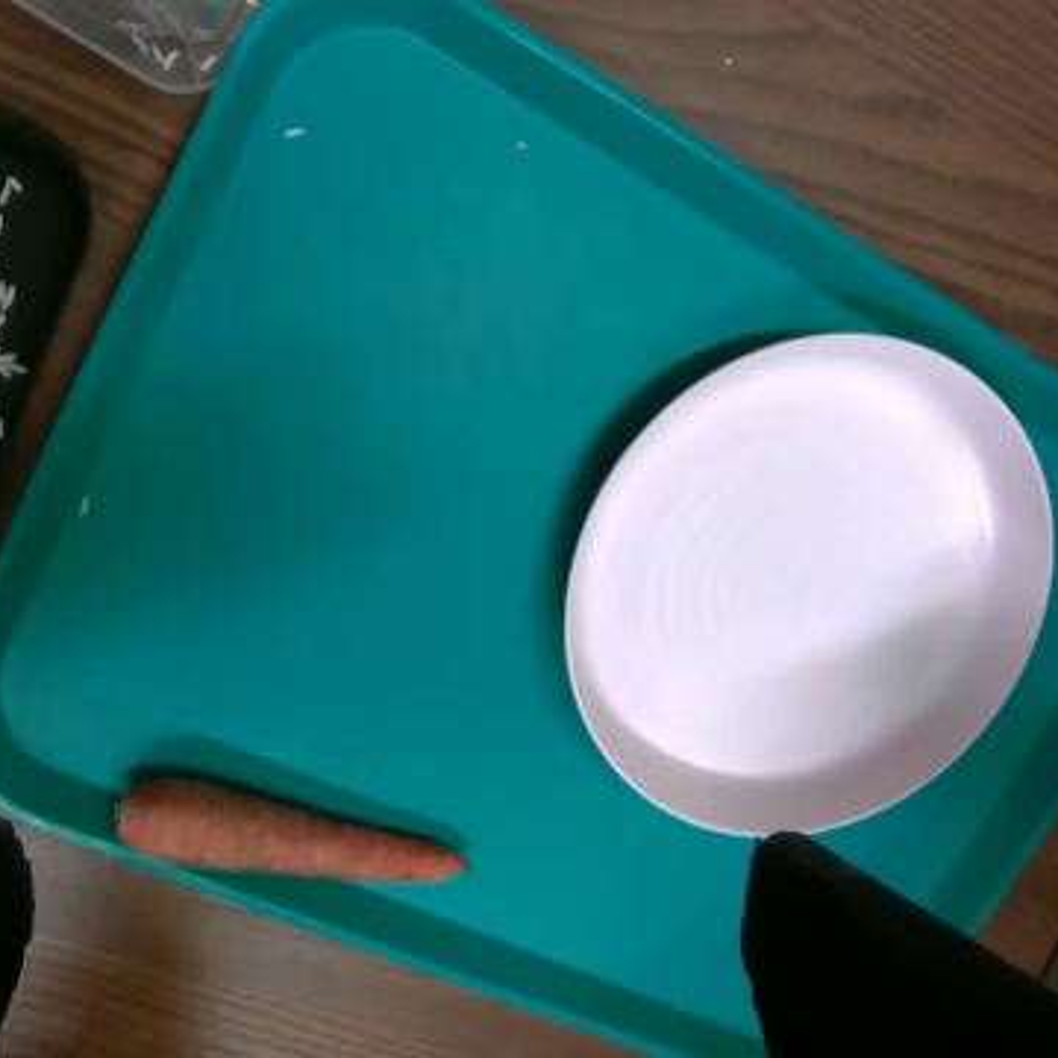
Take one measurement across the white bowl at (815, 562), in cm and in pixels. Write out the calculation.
Actual size ≈ 18.1 cm
Edges: (571, 584), (1050, 584)
Size in the image = 1050 - 571 = 479 px
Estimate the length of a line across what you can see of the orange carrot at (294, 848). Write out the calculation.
Actual size ≈ 11.5 cm
Edges: (120, 804), (425, 881)
Size in the image = sqrt((425 - 120)^2 + (881 - 804)^2) = 315 px
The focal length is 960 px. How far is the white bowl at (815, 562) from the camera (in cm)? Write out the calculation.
Depth = focal length * actual size / size in the image = 960 * 18.1 / 479 = 36.3 cm
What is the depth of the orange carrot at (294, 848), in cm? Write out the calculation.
Depth = focal length * actual size / size in the image = 960 * 11.5 / 315 = 35.0 cm
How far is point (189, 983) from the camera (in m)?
0.367
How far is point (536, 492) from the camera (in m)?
0.337
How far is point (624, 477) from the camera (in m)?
0.326
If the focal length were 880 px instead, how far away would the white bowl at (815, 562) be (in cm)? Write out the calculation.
Depth = focal length * actual size / size in the image = 880 * 18.1 / 479 = 33.3 cm
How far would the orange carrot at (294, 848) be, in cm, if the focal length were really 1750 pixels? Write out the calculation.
Depth = focal length * actual size / size in the image = 1750 * 11.5 / 315 = 63.9 cm
